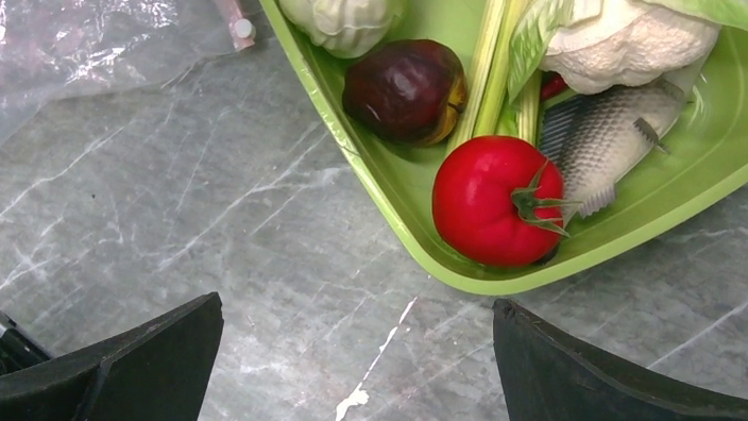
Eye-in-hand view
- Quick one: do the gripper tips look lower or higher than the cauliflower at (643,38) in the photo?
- Lower.
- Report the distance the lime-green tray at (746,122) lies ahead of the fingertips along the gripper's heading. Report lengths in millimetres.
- ~180 millimeters.
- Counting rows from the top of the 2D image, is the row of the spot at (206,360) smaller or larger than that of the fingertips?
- Larger.
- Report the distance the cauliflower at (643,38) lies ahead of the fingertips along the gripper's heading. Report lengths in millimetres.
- ~156 millimeters.
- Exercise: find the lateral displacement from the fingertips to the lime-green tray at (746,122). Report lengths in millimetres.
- Right by 255 millimeters.
